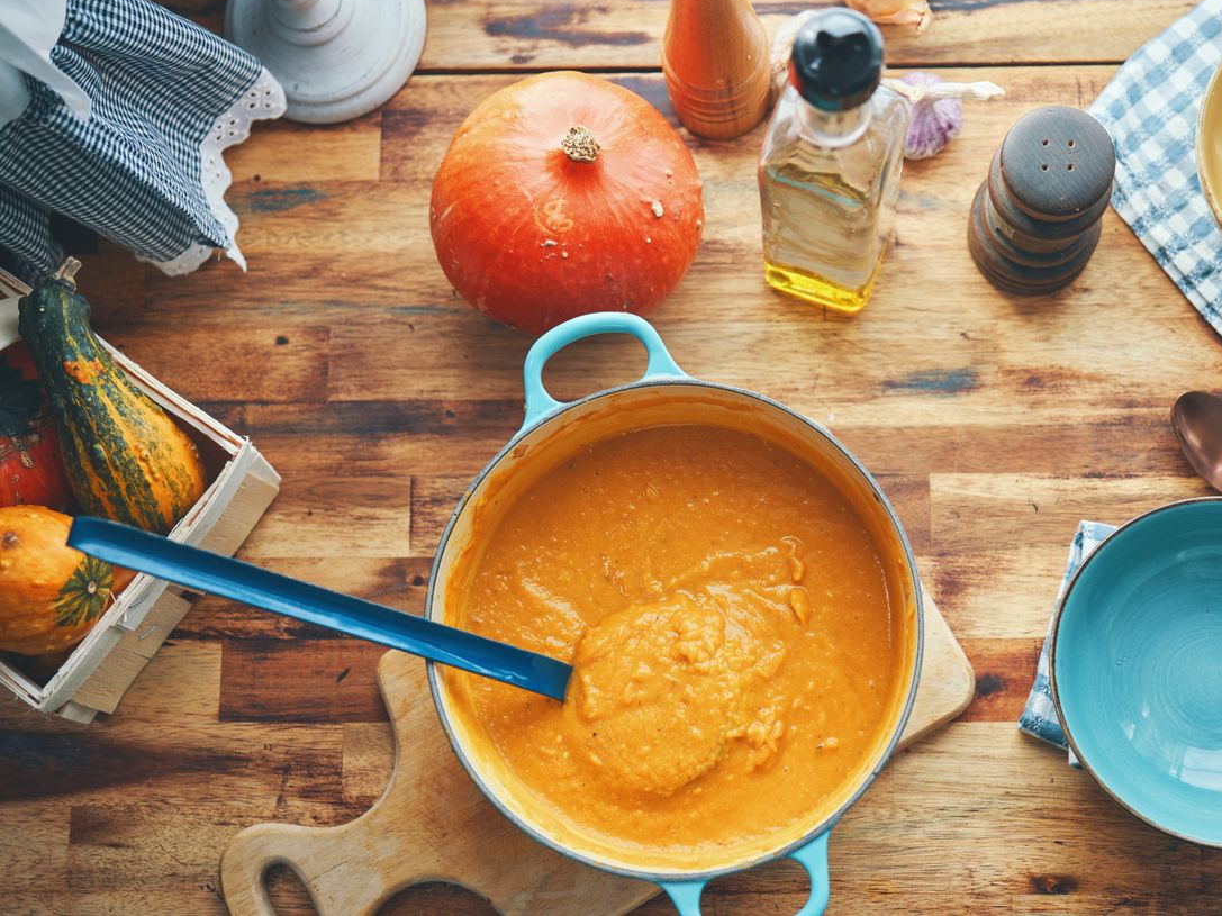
Report the point-to-point distance between the orange pumpkin at pixel (566, 203) and the glass oil bottle at pixel (832, 164). Give it in cm.
Answer:
13.2 cm
What distance separates the blue ladle from the camera in cm?
Answer:
67.5 cm
I'd like the distance from the camera to the green gourd. Give it in cm.
Answer:
77.8 cm
please estimate depth for the orange pumpkin at pixel (566, 203)
Give it in cm.
Answer:
78.4 cm
